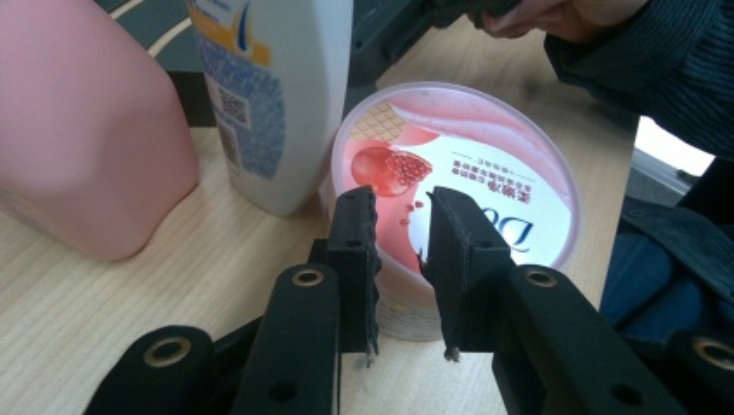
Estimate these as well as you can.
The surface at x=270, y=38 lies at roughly 0.114 meters from the camera.
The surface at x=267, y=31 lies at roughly 0.112 meters from the camera.
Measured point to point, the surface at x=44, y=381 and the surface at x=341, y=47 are 0.168 meters apart.
